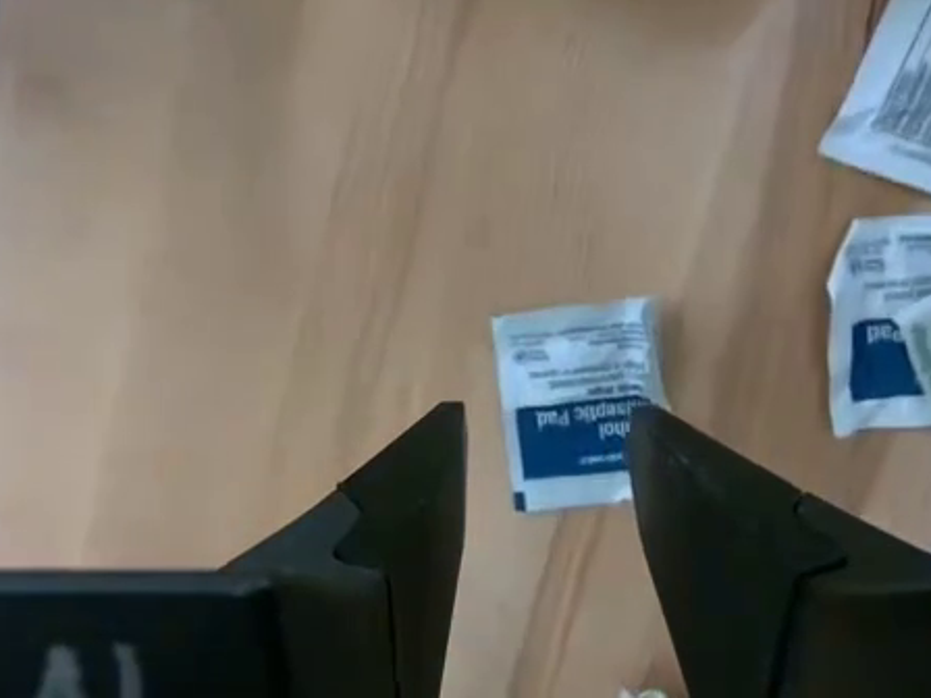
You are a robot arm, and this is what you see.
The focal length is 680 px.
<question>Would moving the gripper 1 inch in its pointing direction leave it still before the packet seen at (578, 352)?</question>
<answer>Yes</answer>
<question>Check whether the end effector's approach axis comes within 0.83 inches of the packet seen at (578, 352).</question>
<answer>Yes</answer>
